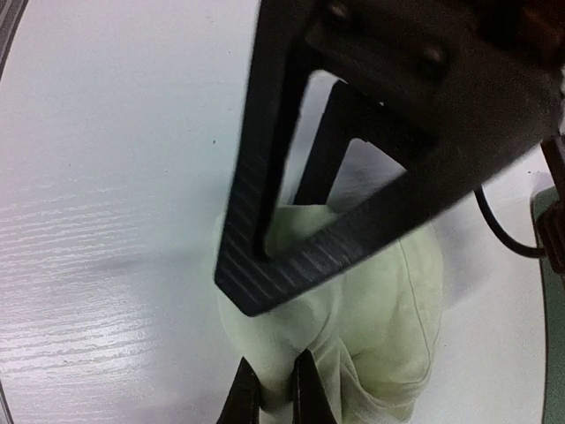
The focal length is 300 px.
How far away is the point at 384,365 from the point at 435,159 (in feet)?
0.349

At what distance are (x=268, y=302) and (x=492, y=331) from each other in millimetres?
179

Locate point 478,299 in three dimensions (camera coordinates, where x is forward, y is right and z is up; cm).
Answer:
(15.6, 12.6, -5.4)

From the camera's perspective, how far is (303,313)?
8.6 centimetres

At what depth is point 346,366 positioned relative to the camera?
0.106 meters

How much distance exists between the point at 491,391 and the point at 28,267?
264 mm

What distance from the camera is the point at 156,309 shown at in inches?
3.91

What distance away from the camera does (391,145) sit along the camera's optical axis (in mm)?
105

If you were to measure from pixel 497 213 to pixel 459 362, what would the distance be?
114 millimetres

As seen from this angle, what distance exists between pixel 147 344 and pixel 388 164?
0.141m

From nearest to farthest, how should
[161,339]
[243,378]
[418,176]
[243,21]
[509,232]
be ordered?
[418,176] → [243,378] → [161,339] → [243,21] → [509,232]

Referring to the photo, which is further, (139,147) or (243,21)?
(243,21)

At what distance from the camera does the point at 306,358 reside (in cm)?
8.6

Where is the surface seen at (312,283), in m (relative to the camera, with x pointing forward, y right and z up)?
(0.060, 0.007, -0.014)

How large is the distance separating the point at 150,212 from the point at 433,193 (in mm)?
96

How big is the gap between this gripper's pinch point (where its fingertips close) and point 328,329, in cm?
2.3

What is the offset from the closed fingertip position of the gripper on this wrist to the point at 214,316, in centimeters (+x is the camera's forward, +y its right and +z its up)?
(1.2, -2.2, 1.4)

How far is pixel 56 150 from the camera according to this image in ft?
0.325

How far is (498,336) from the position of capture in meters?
0.156

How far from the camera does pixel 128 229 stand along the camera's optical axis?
103 mm

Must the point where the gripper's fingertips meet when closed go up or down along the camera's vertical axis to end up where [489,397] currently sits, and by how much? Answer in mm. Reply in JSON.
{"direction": "down", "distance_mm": 72}

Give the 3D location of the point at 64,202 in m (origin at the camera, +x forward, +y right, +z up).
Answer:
(0.096, -0.080, 0.004)

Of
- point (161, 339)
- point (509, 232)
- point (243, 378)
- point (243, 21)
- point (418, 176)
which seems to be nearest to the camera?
point (418, 176)

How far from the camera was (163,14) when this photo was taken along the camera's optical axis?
132 mm

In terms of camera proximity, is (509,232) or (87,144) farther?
(509,232)

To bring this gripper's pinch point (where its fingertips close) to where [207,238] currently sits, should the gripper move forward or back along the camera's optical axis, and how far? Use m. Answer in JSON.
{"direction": "forward", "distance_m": 0.019}

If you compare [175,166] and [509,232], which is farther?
[509,232]
